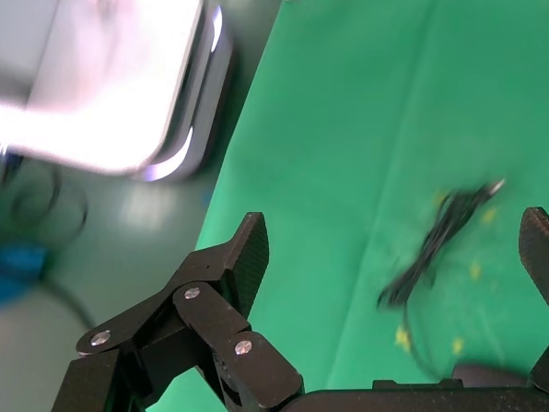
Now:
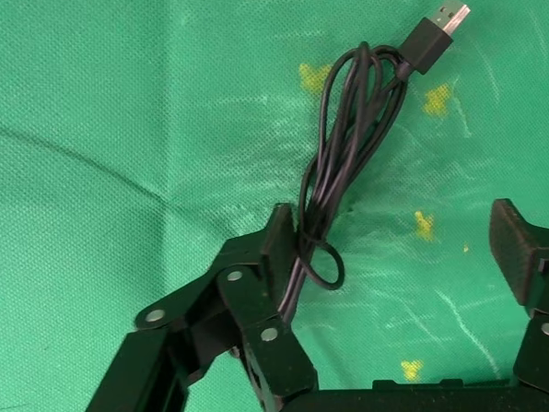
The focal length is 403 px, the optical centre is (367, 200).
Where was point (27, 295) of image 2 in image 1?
[310, 259]
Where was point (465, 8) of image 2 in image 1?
[503, 180]
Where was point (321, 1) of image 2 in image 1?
[447, 170]
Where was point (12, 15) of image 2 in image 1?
[342, 160]
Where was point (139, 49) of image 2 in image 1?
[378, 177]
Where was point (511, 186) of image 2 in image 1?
[519, 262]
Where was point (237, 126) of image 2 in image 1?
[405, 211]
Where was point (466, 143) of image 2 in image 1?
[499, 237]
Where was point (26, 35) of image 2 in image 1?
[344, 166]
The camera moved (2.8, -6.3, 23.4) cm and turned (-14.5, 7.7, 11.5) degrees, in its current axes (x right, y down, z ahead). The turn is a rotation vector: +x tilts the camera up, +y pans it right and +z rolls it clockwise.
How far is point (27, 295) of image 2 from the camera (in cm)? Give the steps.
In image 1: (310, 259)
Lens distortion: small
Without the rotation = (310, 259) rotated by (14.5, -7.7, -11.5) degrees = (257, 173)
Shift in x = 257 - 27 = 230 px
Pixels from centre = 257 - 367 = -110 px
Depth = (focal length * move right - pixels from centre * move ahead) / shift = (403 * 2.8 - (-110) * 23.4) / 230 = (1128.4 - (-2574)) / 230 = 3702.4 / 230 = 16.1 cm
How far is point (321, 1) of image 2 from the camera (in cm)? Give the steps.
In image 1: (447, 170)
Lens distortion: small
Without the rotation = (447, 170) rotated by (14.5, -7.7, -11.5) degrees = (376, 54)
Shift in x = 376 - 321 = 55 px
Pixels from centre = 376 - 367 = 9 px
Depth = (focal length * move right - pixels from centre * move ahead) / shift = (403 * 2.8 - 9 * 23.4) / 55 = (1128.4 - 210.6) / 55 = 917.8 / 55 = 16.7 cm
